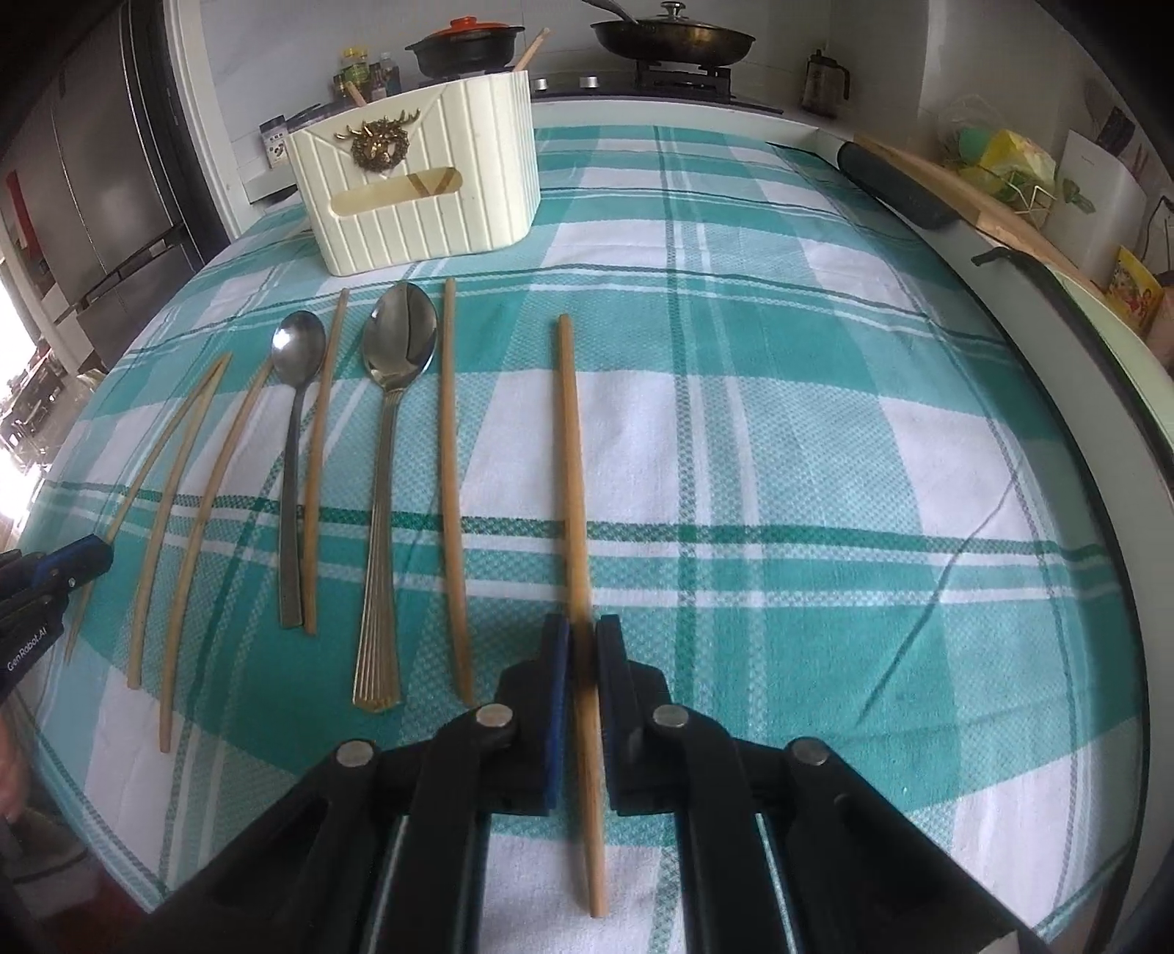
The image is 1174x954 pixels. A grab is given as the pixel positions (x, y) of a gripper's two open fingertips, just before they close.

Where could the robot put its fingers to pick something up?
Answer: [[326, 368], [479, 308]]

